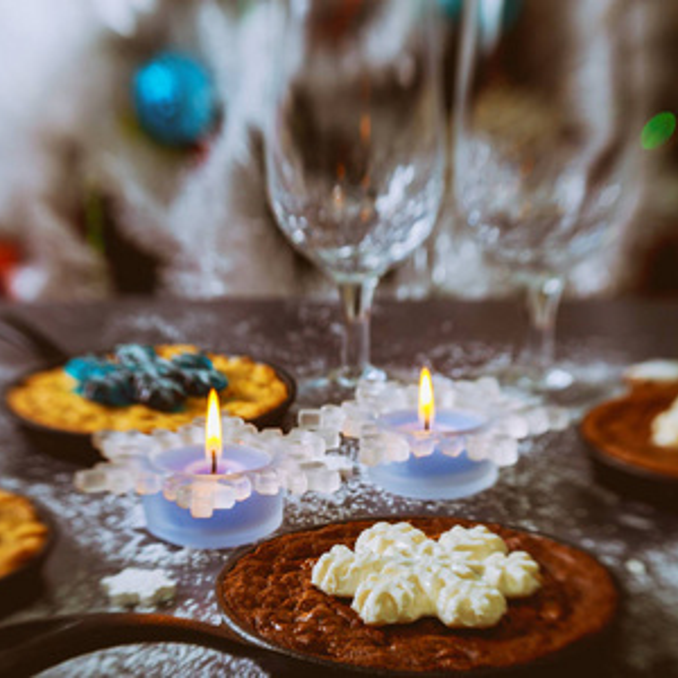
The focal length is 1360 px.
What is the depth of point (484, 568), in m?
0.39
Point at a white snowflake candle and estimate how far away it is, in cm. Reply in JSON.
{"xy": [211, 477], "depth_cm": 43.0}
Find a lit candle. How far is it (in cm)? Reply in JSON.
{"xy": [211, 491], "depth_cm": 42.4}
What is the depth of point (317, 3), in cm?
59.9
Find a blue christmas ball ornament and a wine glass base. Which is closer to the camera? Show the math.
Blue christmas ball ornament: pixel (175, 100), depth ≈ 103.7 cm
Wine glass base: pixel (559, 385), depth ≈ 62.8 cm
Compare the depths: 62.8 < 103.7
Answer: wine glass base
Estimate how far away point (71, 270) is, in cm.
117.7
